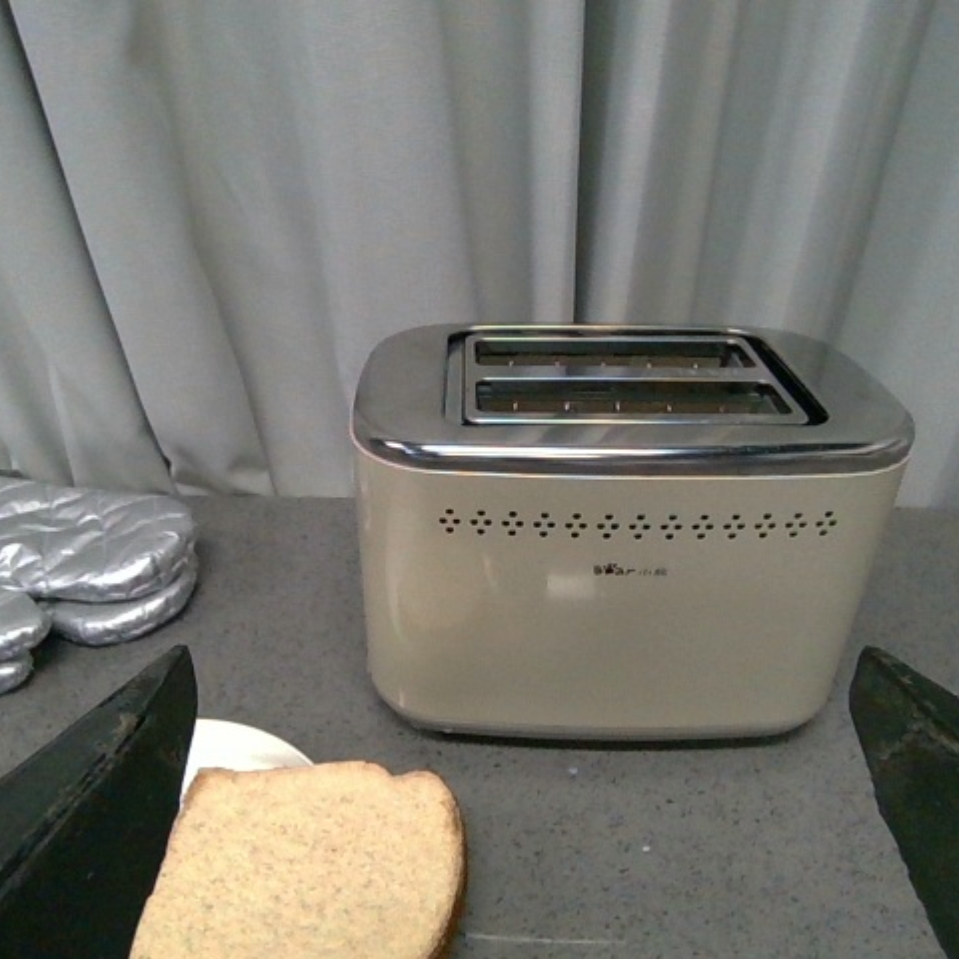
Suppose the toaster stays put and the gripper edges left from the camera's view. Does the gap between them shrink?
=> no
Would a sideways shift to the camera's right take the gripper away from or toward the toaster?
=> toward
